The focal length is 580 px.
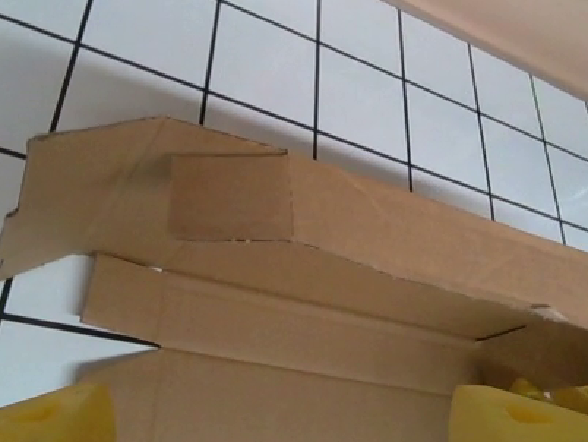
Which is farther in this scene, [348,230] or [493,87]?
[493,87]

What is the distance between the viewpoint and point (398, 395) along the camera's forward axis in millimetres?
425

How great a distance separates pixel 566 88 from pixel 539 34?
0.09m

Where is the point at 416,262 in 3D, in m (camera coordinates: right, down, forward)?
(0.054, 0.018, 0.259)

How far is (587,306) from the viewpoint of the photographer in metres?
0.31

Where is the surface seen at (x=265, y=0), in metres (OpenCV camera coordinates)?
(-0.026, -0.201, 0.520)

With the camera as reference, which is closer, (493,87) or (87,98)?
(87,98)

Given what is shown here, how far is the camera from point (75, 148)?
0.766ft

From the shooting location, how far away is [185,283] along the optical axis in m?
0.38

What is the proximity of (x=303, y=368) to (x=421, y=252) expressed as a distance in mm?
166

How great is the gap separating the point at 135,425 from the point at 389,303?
0.18 m

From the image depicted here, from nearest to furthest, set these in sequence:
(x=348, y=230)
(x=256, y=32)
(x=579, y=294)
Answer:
(x=348, y=230) < (x=579, y=294) < (x=256, y=32)

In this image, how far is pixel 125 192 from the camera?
0.887 ft

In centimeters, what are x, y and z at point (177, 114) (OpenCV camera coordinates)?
(-8.6, -7.9, 42.4)

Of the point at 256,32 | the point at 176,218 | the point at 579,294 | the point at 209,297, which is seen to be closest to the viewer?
the point at 176,218

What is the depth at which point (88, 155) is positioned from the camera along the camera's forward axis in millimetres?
238

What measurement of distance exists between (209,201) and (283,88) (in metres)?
0.28

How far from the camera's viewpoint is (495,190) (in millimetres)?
579

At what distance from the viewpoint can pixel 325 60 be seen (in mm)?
529

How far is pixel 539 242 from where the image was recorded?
11.96 inches

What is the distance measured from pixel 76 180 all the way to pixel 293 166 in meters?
0.10

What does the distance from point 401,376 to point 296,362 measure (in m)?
0.09

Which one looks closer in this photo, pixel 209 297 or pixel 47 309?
pixel 47 309
